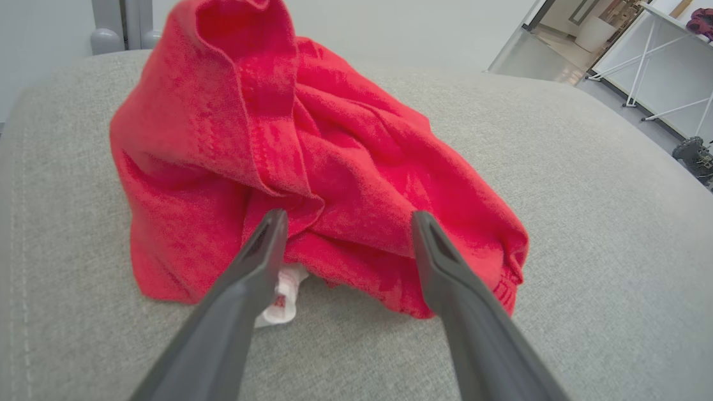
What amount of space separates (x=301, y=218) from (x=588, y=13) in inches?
194.09

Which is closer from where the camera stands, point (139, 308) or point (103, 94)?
point (139, 308)

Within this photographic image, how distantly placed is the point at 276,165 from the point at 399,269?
6.9cm

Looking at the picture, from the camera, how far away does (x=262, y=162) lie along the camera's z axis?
107mm

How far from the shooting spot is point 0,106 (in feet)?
1.397

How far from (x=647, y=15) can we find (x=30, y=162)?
406.1 cm

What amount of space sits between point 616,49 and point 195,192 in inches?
159.26

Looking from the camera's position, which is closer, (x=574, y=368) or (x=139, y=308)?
(x=139, y=308)

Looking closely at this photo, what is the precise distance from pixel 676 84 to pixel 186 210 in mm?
3802

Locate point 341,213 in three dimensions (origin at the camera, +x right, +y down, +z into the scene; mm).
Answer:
(-6, 5, 124)

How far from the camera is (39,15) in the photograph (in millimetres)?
376

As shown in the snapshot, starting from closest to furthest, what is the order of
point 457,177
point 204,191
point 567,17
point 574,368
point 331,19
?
point 204,191 → point 457,177 → point 574,368 → point 331,19 → point 567,17

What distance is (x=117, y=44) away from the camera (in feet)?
1.460

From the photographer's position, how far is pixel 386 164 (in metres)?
0.145

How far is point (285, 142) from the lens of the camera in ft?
0.358

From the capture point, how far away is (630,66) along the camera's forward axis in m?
2.888

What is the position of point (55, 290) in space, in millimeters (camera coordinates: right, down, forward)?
(-144, 43, 138)

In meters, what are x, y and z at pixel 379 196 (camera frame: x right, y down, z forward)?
(0.009, -0.002, 0.120)

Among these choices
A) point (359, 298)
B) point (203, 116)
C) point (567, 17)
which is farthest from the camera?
point (567, 17)

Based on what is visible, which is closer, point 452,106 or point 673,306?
point 673,306

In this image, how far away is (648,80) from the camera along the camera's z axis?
278.2 cm

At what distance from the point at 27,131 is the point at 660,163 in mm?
824

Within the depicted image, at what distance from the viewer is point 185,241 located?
0.121m
